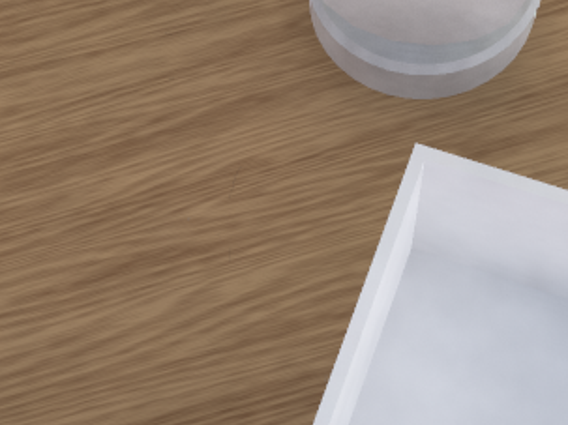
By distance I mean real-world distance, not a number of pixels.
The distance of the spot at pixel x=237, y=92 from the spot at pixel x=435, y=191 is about 17.0 centimeters.
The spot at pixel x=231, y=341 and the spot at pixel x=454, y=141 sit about 16.6 centimeters from each other.
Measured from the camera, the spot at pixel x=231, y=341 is 46.3 centimeters away.
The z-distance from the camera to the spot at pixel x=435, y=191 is 38.4 centimeters.
